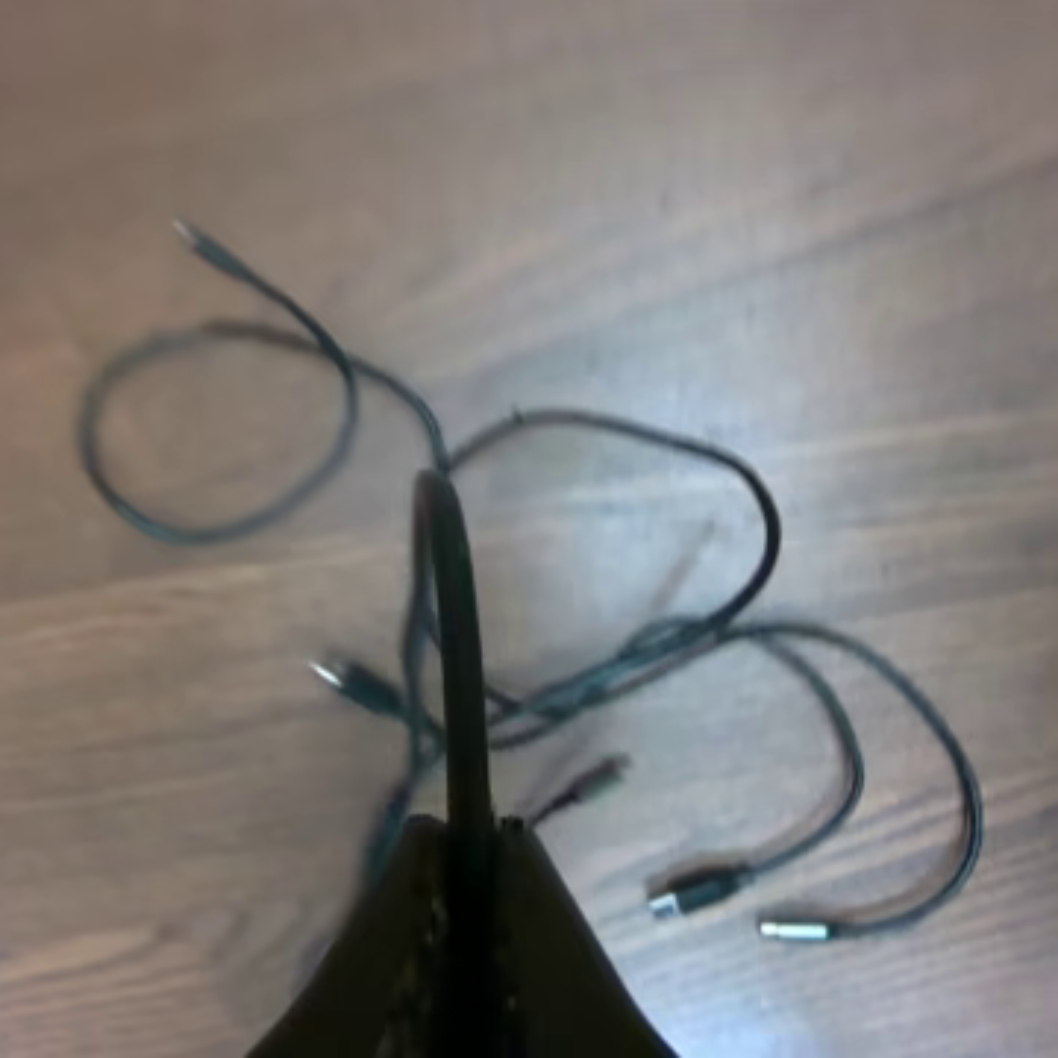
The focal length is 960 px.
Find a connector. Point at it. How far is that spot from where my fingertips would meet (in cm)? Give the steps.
Where the fingertips would meet: pixel (472, 868), depth ≈ 9.5 cm
Connector: pixel (703, 886), depth ≈ 43.1 cm
Forward = object depth − fingertip depth = 43.1 − 9.5 = 33.6 cm
Right of the fingertips ≈ 10.1 cm
Down from the fingertips ≈ 12.7 cm
Distance = √(forward² + right² + down²) = √(33.6² + 10.1² + 12.7²) = 37.3 cm
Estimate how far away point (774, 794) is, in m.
0.43
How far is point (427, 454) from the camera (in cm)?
45.1
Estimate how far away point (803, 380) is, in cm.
44.1
